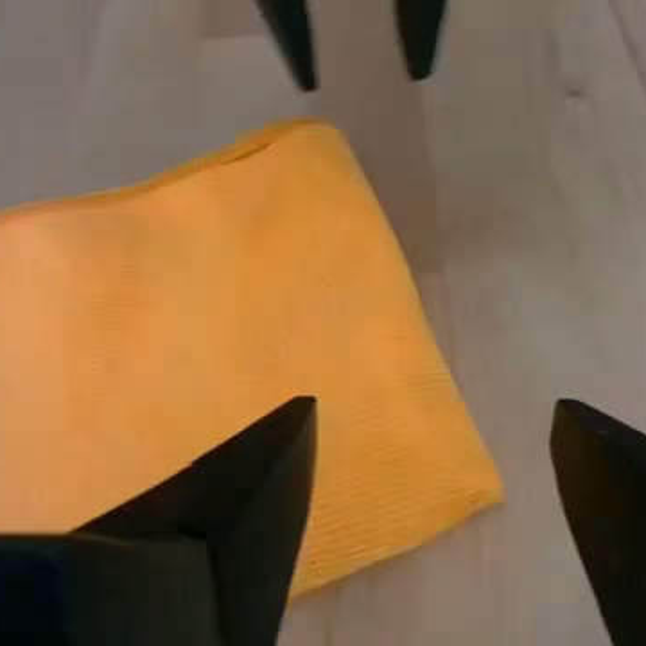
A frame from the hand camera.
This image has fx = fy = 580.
L/R of the orange cloth seen at column 52, row 341 w.r.t. gripper = left
TCP approach offset of the orange cloth seen at column 52, row 341 (cm) = 7.6
